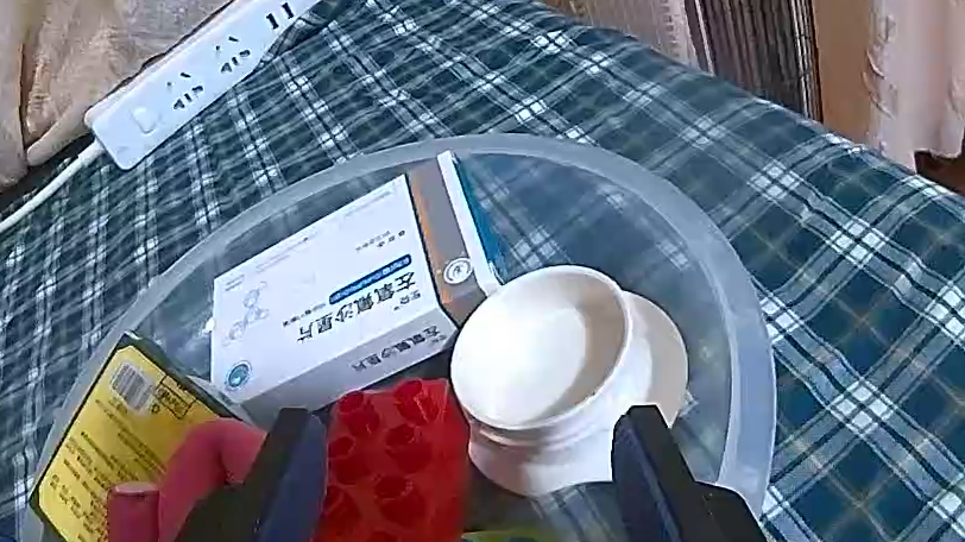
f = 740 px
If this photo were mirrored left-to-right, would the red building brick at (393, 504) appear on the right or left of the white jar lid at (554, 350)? right
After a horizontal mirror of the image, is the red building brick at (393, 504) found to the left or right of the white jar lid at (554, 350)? right
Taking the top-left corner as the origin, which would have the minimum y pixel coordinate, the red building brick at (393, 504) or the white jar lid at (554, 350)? the white jar lid
